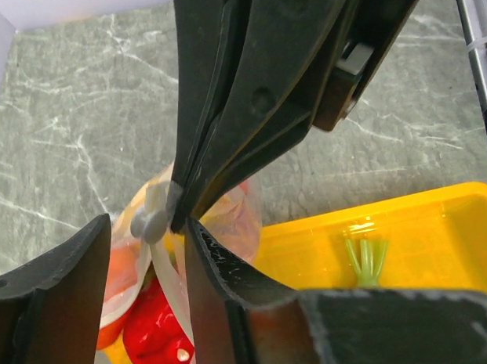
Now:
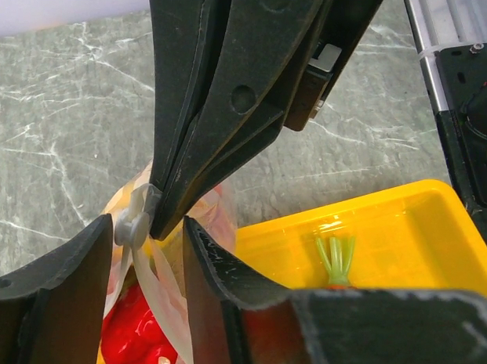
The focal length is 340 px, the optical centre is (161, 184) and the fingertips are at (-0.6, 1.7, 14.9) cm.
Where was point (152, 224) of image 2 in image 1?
[172, 219]
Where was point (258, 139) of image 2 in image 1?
[285, 138]
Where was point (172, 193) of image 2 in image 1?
[192, 190]
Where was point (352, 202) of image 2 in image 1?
[386, 203]
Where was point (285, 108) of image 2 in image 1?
[312, 108]
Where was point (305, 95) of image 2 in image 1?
[333, 96]
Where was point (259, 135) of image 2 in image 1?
[286, 134]
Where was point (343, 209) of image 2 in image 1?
[375, 210]
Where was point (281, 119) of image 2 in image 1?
[309, 119]
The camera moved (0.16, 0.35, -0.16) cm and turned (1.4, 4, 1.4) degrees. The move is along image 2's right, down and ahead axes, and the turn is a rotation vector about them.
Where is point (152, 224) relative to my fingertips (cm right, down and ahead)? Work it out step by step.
In image 1: (172, 219)
Lens distortion: small
With the camera's turn undone = (172, 219) rotated by (-1.4, -4, -1.4) degrees = (149, 227)
Shift in x = 149 - 152 = -3 px, too small to triangulate
Estimated depth ≈ 15.2 cm
Right of the camera = (x - centre x) × depth / focal length = (152 - 161) × 15.2 / 340 = -0.4 cm
Down from the camera = (y - centre y) × depth / focal length = (224 - 184) × 15.2 / 340 = 1.8 cm
Offset = (right, down, depth) - fingertips = (-0.4, 1.8, 15.2) - (-0.6, 1.7, 14.9) = (0.2, 0.1, 0.3) cm
Would the fingertips close on that exact spot? yes
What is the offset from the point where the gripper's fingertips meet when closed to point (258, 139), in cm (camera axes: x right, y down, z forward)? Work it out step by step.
In image 1: (285, 138)
Lens distortion: small
With the camera's turn undone = (285, 138) rotated by (-1.4, -4, -1.4) degrees = (257, 145)
Shift in y = 145 - 139 = 6 px, too small to triangulate
Estimated depth ≈ 15.5 cm
Right of the camera = (x - centre x) × depth / focal length = (258 - 161) × 15.5 / 340 = 4.4 cm
Down from the camera = (y - centre y) × depth / focal length = (139 - 184) × 15.5 / 340 = -2.1 cm
Offset = (right, down, depth) - fingertips = (4.4, -2.1, 15.5) - (-0.6, 1.7, 14.9) = (5.0, -3.8, 0.6) cm
Would the fingertips close on that exact spot? no
